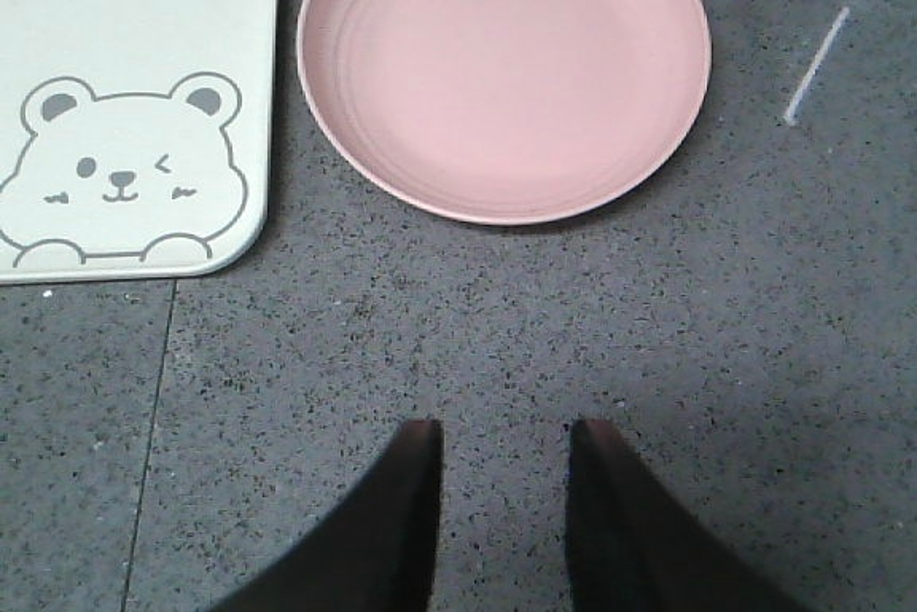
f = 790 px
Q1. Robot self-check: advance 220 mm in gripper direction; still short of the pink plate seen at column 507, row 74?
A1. Yes

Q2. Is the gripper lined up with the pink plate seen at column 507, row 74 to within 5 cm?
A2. Yes

